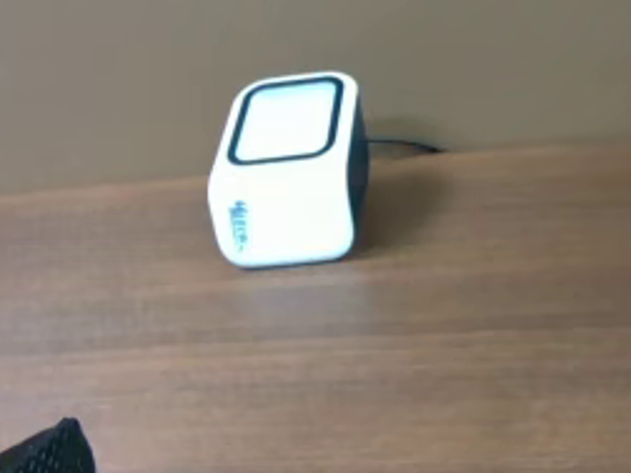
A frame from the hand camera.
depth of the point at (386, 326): 17.7 inches
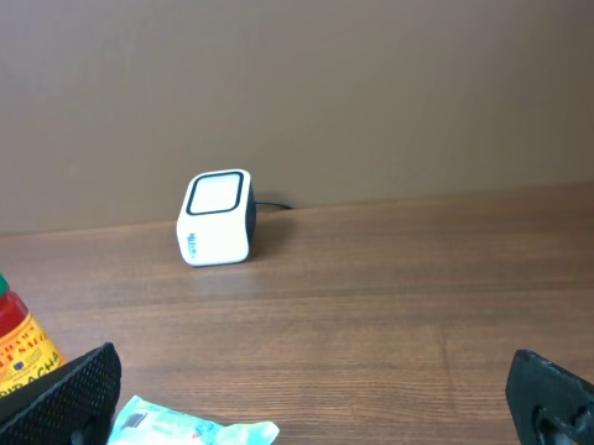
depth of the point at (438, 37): 20.2 inches
